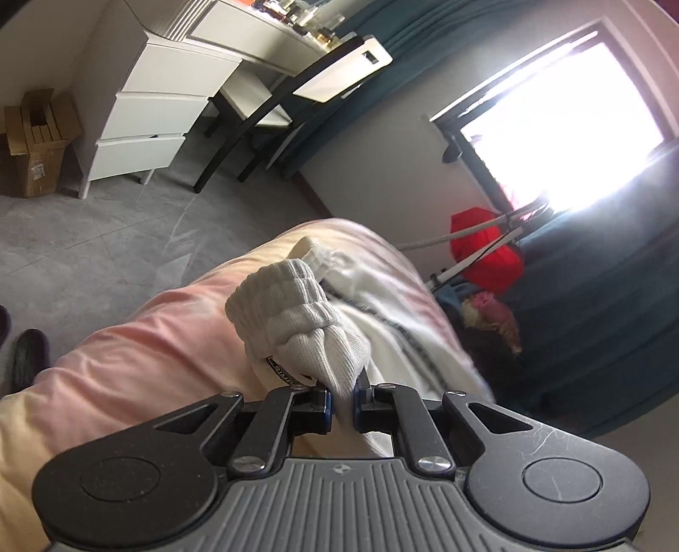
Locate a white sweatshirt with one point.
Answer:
(394, 309)

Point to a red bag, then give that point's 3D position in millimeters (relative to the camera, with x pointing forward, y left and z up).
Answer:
[499, 269], at (1281, -693, 116)

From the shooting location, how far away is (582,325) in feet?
4.71

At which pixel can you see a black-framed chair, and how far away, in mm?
(276, 101), 952 mm

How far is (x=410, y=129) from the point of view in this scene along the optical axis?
1.54m

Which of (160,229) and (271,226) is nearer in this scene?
(160,229)

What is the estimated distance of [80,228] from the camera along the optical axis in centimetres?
73.9

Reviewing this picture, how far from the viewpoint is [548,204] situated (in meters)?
0.95

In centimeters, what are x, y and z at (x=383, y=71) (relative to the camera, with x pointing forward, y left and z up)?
(137.8, -21.7, 120.5)

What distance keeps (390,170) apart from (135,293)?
1.41 meters

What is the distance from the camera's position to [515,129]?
140.8 centimetres

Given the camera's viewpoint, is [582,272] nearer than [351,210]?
Yes

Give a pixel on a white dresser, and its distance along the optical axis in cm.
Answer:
[156, 101], 66.0 cm

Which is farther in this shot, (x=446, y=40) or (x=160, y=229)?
(x=446, y=40)

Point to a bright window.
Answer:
[564, 123]

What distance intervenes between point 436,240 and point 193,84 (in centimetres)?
106.0

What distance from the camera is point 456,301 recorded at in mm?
1447

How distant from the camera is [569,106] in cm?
119.3

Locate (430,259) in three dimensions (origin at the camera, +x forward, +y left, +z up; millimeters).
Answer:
(1671, -474, 198)

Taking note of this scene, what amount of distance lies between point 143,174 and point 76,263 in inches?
18.65

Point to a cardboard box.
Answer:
(33, 140)

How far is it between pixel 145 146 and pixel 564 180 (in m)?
1.97

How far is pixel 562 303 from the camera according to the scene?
57.14 inches
